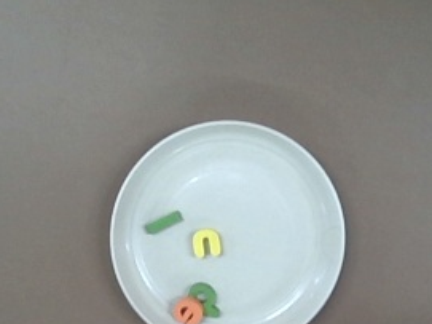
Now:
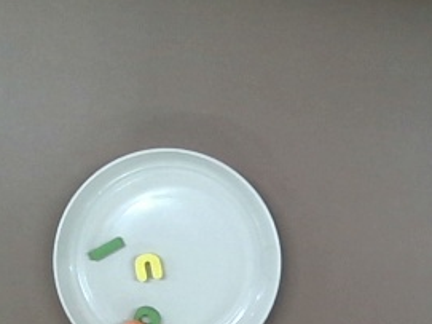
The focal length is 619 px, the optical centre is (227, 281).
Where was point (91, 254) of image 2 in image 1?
[147, 227]
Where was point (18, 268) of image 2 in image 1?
[71, 239]
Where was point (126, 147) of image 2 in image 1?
[189, 117]
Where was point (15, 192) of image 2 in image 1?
[70, 159]
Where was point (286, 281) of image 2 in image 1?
[346, 264]
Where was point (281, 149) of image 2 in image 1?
[350, 125]
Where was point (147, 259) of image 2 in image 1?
[205, 235]
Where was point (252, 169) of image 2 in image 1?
[318, 146]
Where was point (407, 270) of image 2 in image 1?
out of view
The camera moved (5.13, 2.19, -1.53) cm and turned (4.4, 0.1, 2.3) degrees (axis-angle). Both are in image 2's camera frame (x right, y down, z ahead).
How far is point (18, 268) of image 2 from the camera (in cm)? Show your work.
Match in image 1: (71, 239)
Lens distortion: small
With the camera's turn undone = (71, 239) rotated by (-4.4, -0.1, -2.3) degrees = (70, 293)
Disparity in x = 70 - 18 = 52 px
Pixels from centre = 70 - 227 = -157 px
Depth = (focal length * move right - pixels from centre * move ahead) / disparity = (619 * 5.13 - (-157) * (-1.53)) / 52 = (3175.47 - 240.21) / 52 = 2935.26 / 52 = 56.4 cm
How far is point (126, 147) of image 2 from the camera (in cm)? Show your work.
Match in image 1: (189, 117)
Lens distortion: small
With the camera's turn undone = (189, 117) rotated by (-4.4, -0.1, -2.3) degrees = (183, 169)
Disparity in x = 183 - 126 = 57 px
Pixels from centre = 183 - 227 = -44 px
Depth = (focal length * move right - pixels from centre * move ahead) / disparity = (619 * 5.13 - (-44) * (-1.53)) / 57 = (3175.47 - 67.32) / 57 = 3108.15 / 57 = 54.5 cm
